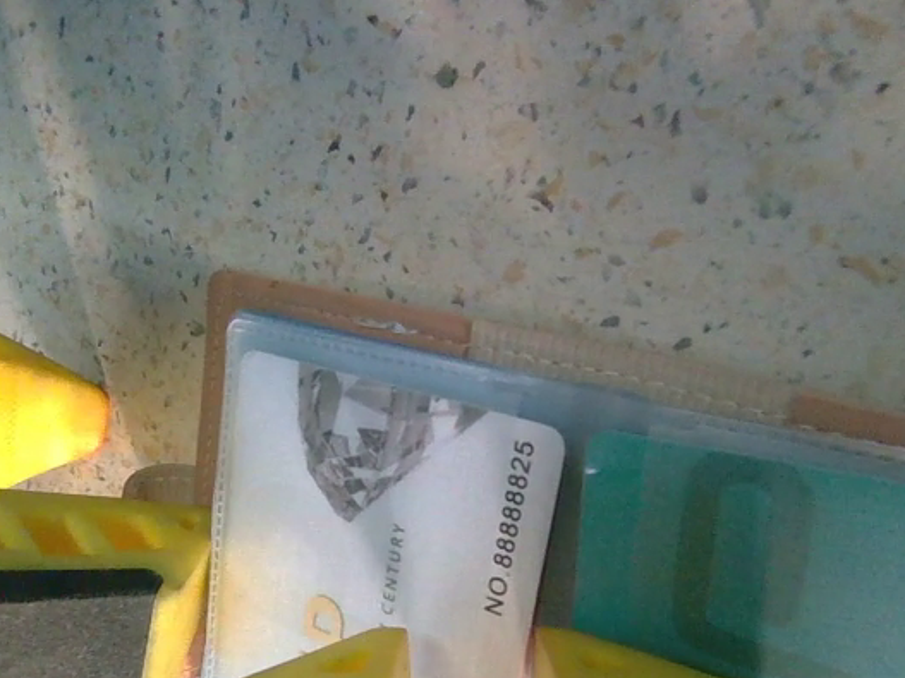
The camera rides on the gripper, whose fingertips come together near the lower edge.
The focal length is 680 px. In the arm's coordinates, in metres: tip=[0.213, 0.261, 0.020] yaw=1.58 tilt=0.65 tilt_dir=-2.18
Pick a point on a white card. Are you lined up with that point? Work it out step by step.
White card: at (376, 503)
Going straight down, the gripper lands at: (483, 651)
Gap right in the image ≈ -0.016 m
Gap up in the image ≈ 0.020 m
Image right, in the arm's axes = (cos(yaw), sin(yaw)) = (cos(1.58), sin(1.58)) = (-0.009, 1.000)
Image up, in the arm's axes = (-sin(yaw), cos(yaw)) = (-1.000, -0.009)
Move = gap right × image right + gap up × image up = -0.016 × (-0.009, 1.000) + 0.020 × (-1.000, -0.009) = (-0.020, -0.016) m
New position = tip + move = (0.213, 0.261) + (-0.020, -0.016) = (0.193, 0.245) m
Length of the move = √((-0.020)² + (-0.016)²) = 0.026 m
Lined up (within 0.02 m)? 0.026 ≥ 0.02, so no
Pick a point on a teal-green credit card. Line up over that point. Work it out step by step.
Teal-green credit card: at (845, 593)
Going straight down, the gripper lands at: (483, 651)
Gap right in the image ≈ 0.045 m
Gap up in the image ≈ 0.016 m
Image right, in the arm's axes = (cos(yaw), sin(yaw)) = (cos(1.58), sin(1.58)) = (-0.009, 1.000)
Image up, in the arm's axes = (-sin(yaw), cos(yaw)) = (-1.000, -0.009)
Move = gap right × image right + gap up × image up = 0.045 × (-0.009, 1.000) + 0.016 × (-1.000, -0.009) = (-0.016, 0.045) m
New position = tip + move = (0.213, 0.261) + (-0.016, 0.045) = (0.197, 0.306) m
Length of the move = √((-0.016)² + 0.045²) = 0.048 m
Already lined up (within 0.02 m)? 0.048 ≥ 0.02, so no
